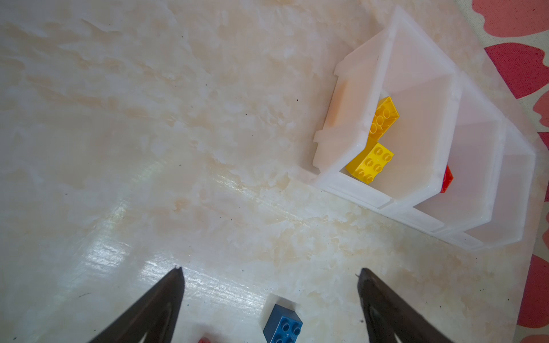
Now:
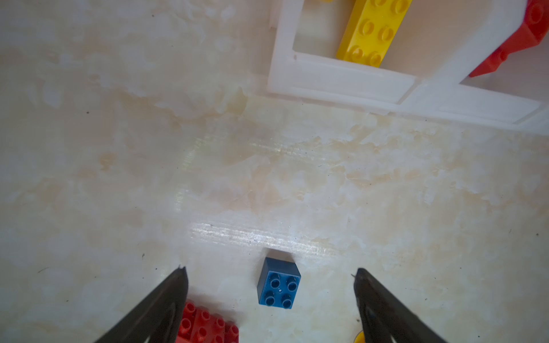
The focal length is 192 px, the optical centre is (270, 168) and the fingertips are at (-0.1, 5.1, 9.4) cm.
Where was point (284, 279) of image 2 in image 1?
[291, 324]
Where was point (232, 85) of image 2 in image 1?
[282, 169]
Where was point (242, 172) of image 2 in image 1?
[274, 231]
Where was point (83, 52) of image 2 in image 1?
[192, 123]
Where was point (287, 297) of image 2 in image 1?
[290, 340]
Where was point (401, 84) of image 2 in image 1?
[383, 198]
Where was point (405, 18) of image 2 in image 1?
[388, 163]
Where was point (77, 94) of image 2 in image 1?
[177, 150]
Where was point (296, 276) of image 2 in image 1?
[299, 322]
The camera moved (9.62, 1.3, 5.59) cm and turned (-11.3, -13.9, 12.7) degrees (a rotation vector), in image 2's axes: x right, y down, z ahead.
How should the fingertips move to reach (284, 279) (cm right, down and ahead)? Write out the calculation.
Same point in image 1: (291, 324)
Lens distortion: small
Without the rotation = (291, 324) rotated by (11.3, 13.9, -12.7) degrees = (363, 265)
Parallax in x = 363 - 284 = 79 px
Pixels from centre = 363 - 270 = 93 px
Depth = (focal length * move right - pixels from centre * move ahead) / parallax = (192 * 9.62 - 93 * 5.59) / 79 = (1847.04 - 519.87) / 79 = 1327.17 / 79 = 16.8 cm
Right of the camera ≈ 1.2 cm
Down from the camera ≈ 9.1 cm
From the fingertips = (right, down, depth) - fingertips = (1.2, 9.1, 16.8) - (-0.1, 5.1, 9.4) = (1.3, 4.0, 7.4) cm
Would closing now pinch that exact spot? no
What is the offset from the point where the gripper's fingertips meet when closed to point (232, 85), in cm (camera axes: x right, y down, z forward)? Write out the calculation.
Same point in image 1: (282, 169)
Lens distortion: small
Without the rotation = (282, 169) rotated by (11.3, 13.9, -12.7) degrees = (326, 122)
Parallax in x = 326 - 232 = 94 px
Pixels from centre = 326 - 270 = 56 px
Depth = (focal length * move right - pixels from centre * move ahead) / parallax = (192 * 9.62 - 56 * 5.59) / 94 = (1847.04 - 313.04) / 94 = 1534 / 94 = 16.3 cm
Right of the camera ≈ -3.3 cm
Down from the camera ≈ -6.6 cm
From the fingertips = (right, down, depth) - fingertips = (-3.3, -6.6, 16.3) - (-0.1, 5.1, 9.4) = (-3.2, -11.7, 6.9) cm
Would closing now pinch that exact spot? no
